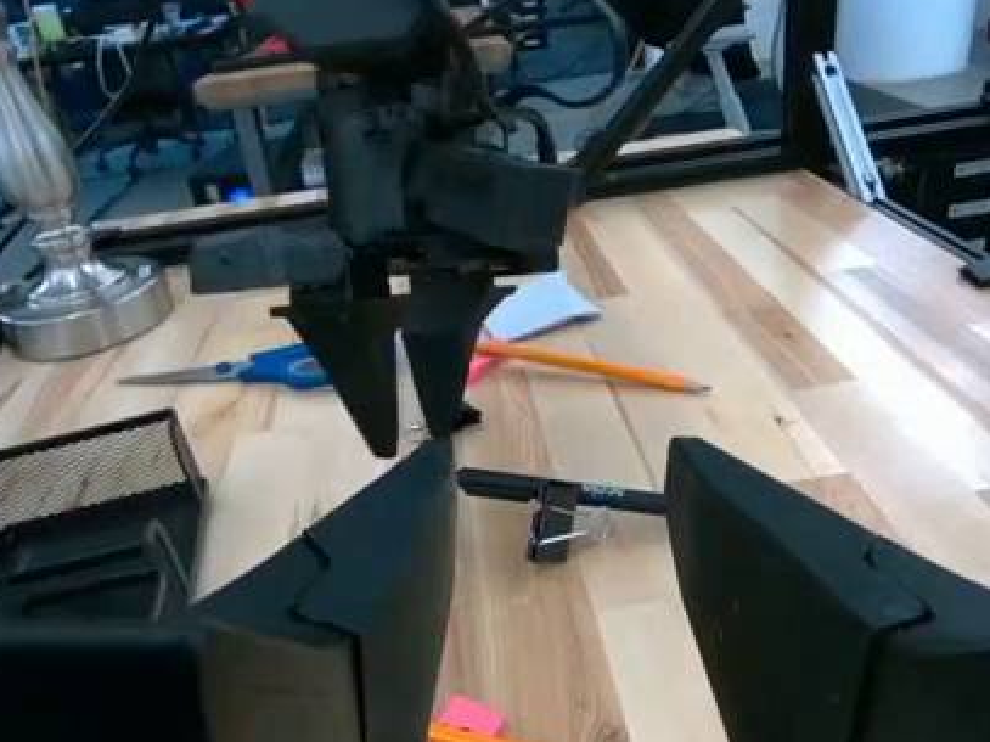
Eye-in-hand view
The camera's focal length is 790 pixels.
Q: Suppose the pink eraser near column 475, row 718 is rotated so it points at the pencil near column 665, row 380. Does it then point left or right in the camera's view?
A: right
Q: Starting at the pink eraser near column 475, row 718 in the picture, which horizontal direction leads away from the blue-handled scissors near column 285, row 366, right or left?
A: right
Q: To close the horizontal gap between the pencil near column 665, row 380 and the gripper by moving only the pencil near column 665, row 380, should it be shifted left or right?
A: left
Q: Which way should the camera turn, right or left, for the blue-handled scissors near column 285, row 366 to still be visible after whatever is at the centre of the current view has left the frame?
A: left
